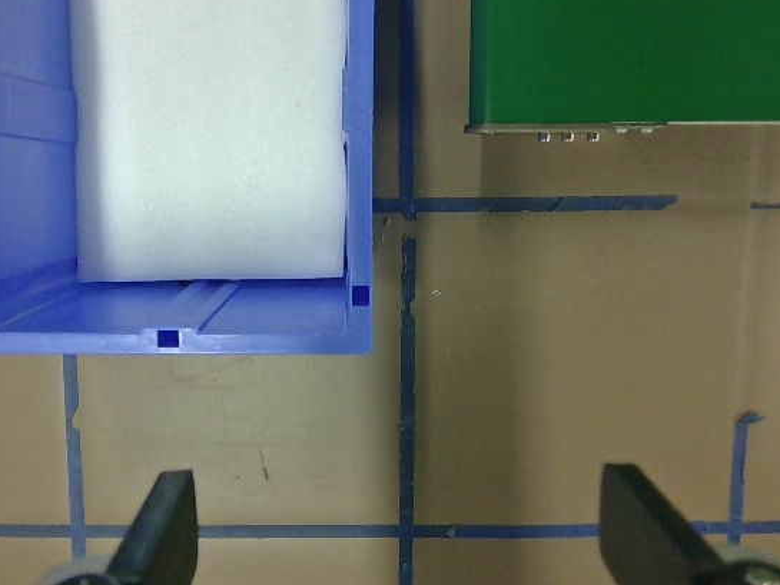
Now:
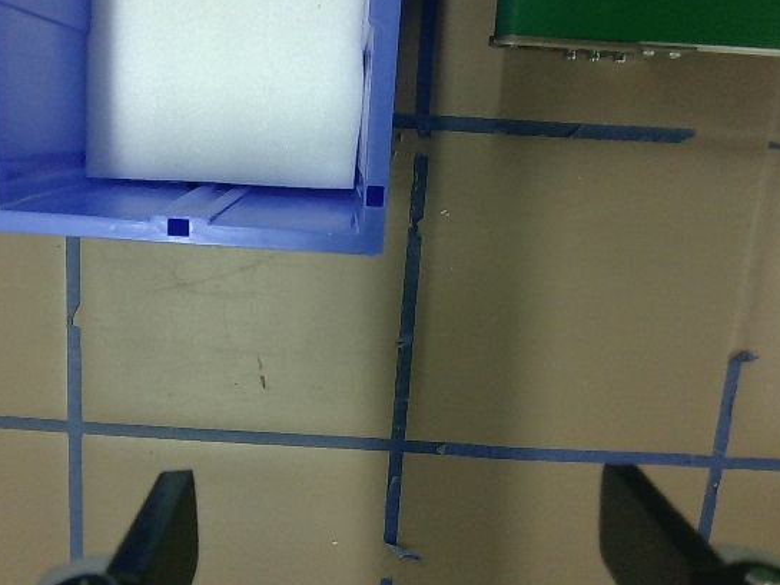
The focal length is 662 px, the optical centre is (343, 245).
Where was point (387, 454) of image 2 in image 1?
[396, 540]
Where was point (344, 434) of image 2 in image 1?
[351, 522]
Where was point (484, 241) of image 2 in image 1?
[477, 317]
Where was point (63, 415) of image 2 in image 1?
[65, 520]
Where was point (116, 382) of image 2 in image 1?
[117, 483]
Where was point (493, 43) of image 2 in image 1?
[468, 131]
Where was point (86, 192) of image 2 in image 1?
[79, 300]
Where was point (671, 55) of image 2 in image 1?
[644, 131]
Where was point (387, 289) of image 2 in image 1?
[384, 372]
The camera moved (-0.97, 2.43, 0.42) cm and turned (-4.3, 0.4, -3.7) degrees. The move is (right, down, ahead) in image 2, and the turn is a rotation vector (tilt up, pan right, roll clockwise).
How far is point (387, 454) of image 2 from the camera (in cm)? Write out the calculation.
Same point in image 1: (396, 540)
Lens distortion: small
With the camera's turn undone = (396, 540) rotated by (4.3, -0.4, 3.7) degrees = (373, 485)
Disparity in y = 485 − 454 = 31 px
Pixels from centre = 485 − 245 = 240 px
Depth = (focal length × move down − pixels from centre × move ahead) ÷ disparity = (662 × 2.43 − 240 × 0.42) ÷ 31 = (1608.66 − 100.8) ÷ 31 = 1507.86 ÷ 31 = 48.6 cm
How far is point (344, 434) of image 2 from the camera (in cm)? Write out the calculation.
Same point in image 1: (351, 522)
Lens distortion: small
With the camera's turn undone = (351, 522) rotated by (4.3, -0.4, 3.7) degrees = (330, 465)
Disparity in y = 465 − 434 = 31 px
Pixels from centre = 465 − 245 = 220 px
Depth = (focal length × move down − pixels from centre × move ahead) ÷ disparity = (662 × 2.43 − 220 × 0.42) ÷ 31 = (1608.66 − 92.4) ÷ 31 = 1516.26 ÷ 31 = 48.9 cm
